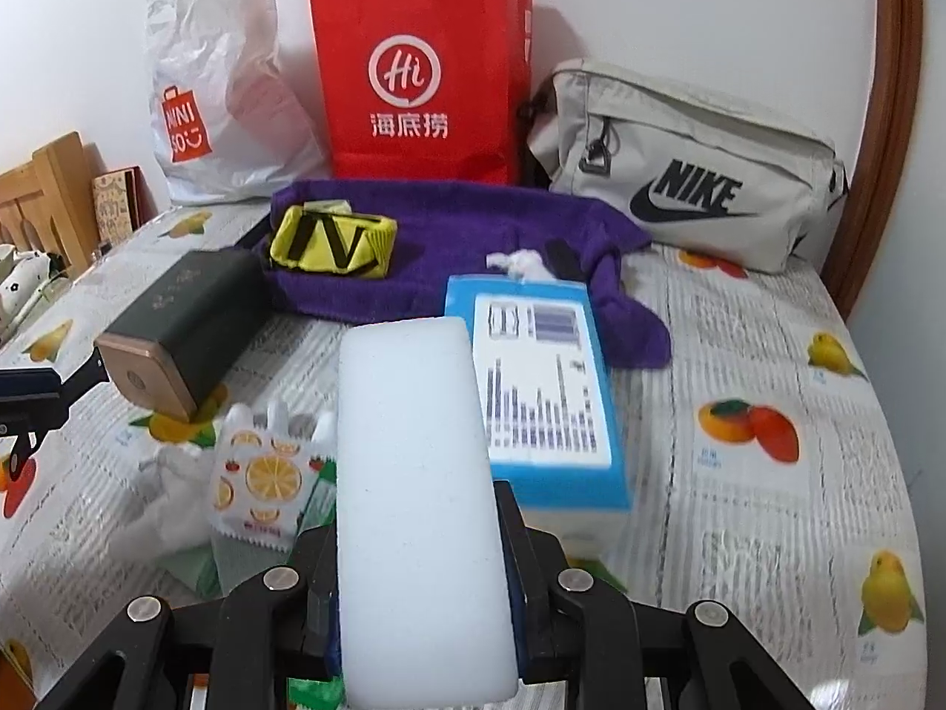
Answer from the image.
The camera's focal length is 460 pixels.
Side to side, the width of the white foam block is about 1.2 inches.
The camera sees the grey Nike bag at a depth of 14.0 inches.
